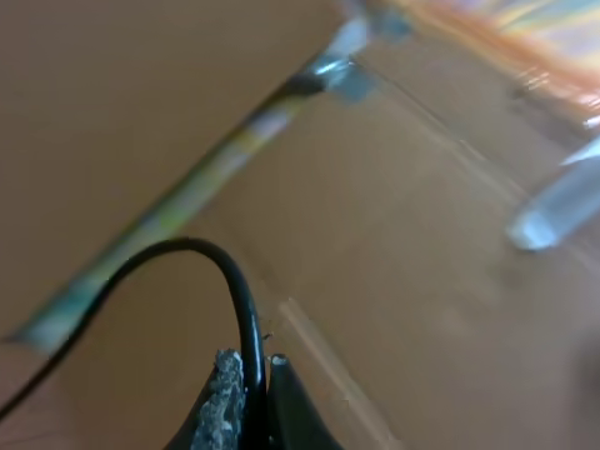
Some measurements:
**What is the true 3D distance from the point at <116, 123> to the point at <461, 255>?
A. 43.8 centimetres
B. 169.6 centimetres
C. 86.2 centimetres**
A

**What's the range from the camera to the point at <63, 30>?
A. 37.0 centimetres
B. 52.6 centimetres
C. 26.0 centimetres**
A

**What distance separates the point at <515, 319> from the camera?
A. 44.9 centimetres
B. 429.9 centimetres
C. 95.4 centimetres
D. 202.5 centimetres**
A

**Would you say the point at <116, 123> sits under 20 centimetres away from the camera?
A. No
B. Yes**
A

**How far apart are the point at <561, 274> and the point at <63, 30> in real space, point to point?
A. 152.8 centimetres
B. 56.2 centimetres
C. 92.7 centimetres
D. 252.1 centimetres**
B

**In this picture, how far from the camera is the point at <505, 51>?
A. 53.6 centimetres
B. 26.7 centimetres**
A

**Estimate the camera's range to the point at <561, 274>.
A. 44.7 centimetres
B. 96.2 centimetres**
A

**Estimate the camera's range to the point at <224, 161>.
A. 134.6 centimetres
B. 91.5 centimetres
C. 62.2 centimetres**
C

